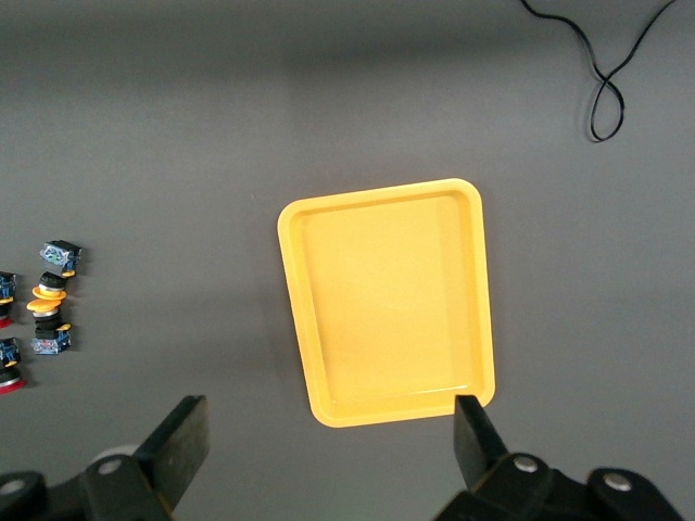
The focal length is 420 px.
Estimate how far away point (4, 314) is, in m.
0.603
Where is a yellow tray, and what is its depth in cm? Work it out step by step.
Position in the image: (381, 193)
Edge pixels: (293, 318), (488, 291)
Size in the image = √((488 - 293)² + (318 - 291)²) = 197 px
Physical size ≈ 26.7 cm
Depth = focal length × physical size / size in the image = 420 × 26.7 / 197 = 56.9 cm
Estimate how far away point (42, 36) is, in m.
0.535
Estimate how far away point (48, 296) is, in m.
0.585
